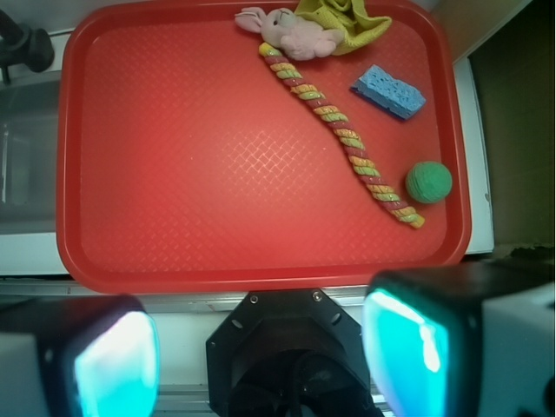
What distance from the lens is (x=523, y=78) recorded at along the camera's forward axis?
0.249 meters

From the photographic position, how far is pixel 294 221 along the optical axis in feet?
0.949

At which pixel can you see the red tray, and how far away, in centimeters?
(174,174), 29.0 centimeters

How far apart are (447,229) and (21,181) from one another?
46.4 centimetres

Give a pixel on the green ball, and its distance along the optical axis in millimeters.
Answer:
(428, 182), 261 millimeters

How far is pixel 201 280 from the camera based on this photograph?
272mm

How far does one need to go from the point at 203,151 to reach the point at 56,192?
16.8 centimetres

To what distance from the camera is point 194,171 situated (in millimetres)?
290

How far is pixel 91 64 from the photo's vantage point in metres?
0.295

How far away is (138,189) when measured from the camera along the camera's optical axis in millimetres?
288

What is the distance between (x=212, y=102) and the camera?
0.971 ft

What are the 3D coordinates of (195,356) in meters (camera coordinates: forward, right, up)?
(0.287, -0.070, -0.147)

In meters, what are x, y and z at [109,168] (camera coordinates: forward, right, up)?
(0.288, -0.158, 0.045)

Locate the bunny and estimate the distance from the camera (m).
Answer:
(291, 33), 0.282 m

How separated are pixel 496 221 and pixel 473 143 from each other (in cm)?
8.9

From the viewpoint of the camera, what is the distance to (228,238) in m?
0.286

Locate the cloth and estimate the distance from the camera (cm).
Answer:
[343, 18], 28.1 cm

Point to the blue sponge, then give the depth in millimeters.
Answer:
[388, 90], 286 millimeters

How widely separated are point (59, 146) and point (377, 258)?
0.338m

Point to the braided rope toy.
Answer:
[343,134]
